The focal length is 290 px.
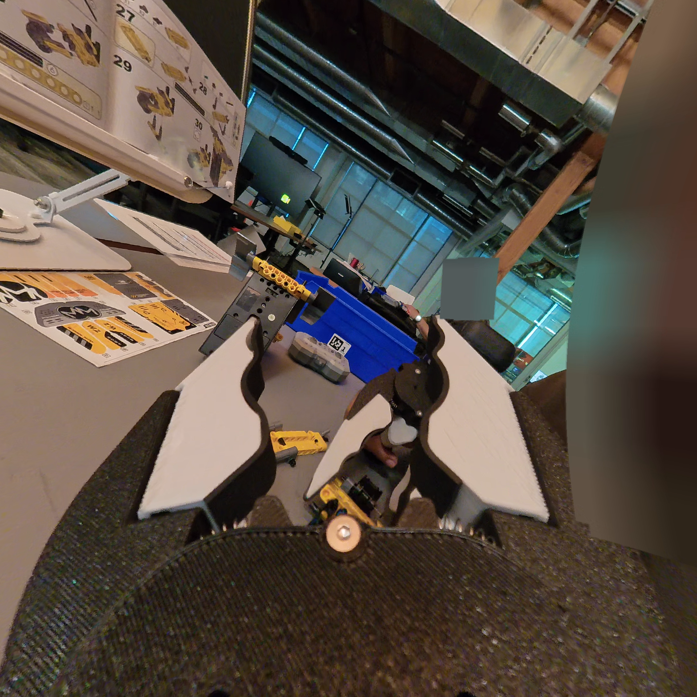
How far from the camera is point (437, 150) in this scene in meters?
4.21

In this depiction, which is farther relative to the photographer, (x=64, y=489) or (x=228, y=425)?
(x=64, y=489)

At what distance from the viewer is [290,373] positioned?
16.26 inches

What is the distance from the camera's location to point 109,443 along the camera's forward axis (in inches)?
7.17

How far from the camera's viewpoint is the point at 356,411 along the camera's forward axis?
0.24m

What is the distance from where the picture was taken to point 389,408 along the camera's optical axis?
25.6 centimetres

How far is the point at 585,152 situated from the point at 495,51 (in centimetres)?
114.3

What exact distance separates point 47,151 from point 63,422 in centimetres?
463.6

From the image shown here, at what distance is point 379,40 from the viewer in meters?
3.47

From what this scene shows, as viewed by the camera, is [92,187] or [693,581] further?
[92,187]

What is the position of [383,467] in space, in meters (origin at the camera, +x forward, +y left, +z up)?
(0.343, -0.041, -0.139)

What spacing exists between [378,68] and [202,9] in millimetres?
4957

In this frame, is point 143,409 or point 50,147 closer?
point 143,409

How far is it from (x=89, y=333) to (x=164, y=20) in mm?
292

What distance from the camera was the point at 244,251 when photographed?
0.33 metres

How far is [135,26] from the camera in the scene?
250 mm

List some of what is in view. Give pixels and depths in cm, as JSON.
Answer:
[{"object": "grey hub block", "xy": [320, 356], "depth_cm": 45.2}, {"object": "white stand", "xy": [54, 243], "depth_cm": 32.6}, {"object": "sticker sheet", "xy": [102, 313], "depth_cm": 28.2}, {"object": "blue bin", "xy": [362, 320], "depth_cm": 53.5}]

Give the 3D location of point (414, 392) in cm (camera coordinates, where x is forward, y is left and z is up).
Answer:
(26.8, -6.1, -4.0)
